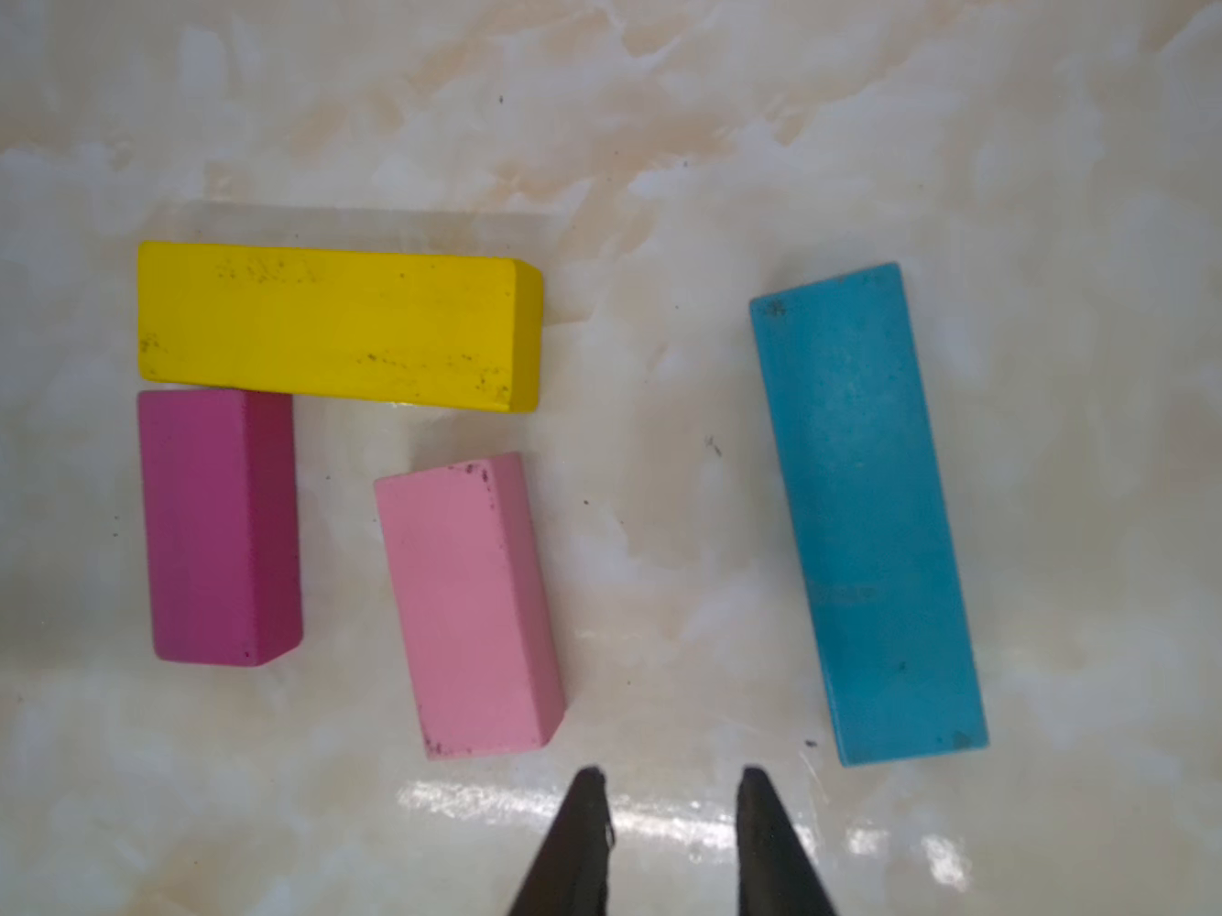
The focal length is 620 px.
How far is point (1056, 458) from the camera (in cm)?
13.1
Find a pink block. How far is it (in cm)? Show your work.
Location: (215, 437)
Endpoints: (214, 390), (227, 664)
Span in pixels = √((227 − 214)² + (664 − 390)²) = 274 px
Actual span ≈ 6.0 cm
Depth = focal length × actual span / span in pixels = 620 × 6.0 / 274 = 13.6 cm
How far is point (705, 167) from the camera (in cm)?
13.8
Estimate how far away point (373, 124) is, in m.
0.148
